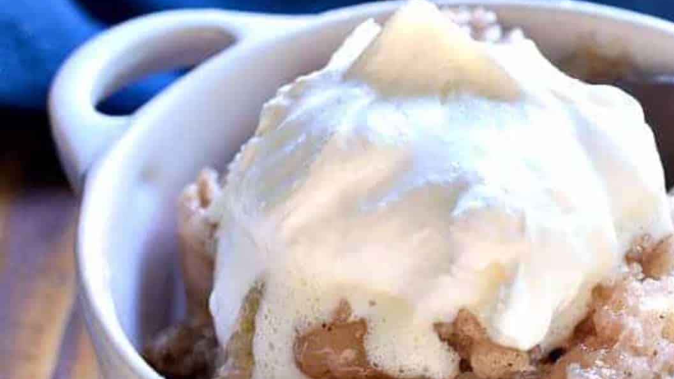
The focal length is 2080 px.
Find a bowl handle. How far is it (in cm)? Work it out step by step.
Location: (129, 66)
Edges: (51, 131), (268, 16)
Span in pixels = √((268 - 51)² + (131 - 16)²) = 246 px
Physical span ≈ 4.2 cm
Distance from the camera = focal length × physical span / span in pixels = 2080 × 4.2 / 246 = 35.5 cm
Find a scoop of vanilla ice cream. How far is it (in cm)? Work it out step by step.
Location: (427, 203)
Edges: (218, 277), (644, 122)
Span in pixels = √((644 - 218)² + (277 - 122)²) = 453 px
Physical span ≈ 6.4 cm
Distance from the camera = focal length × physical span / span in pixels = 2080 × 6.4 / 453 = 29.4 cm
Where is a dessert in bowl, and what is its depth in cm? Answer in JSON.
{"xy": [467, 264], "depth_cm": 28.4}
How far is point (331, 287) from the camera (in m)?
0.290
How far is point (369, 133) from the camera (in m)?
0.297
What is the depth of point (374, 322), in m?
0.288
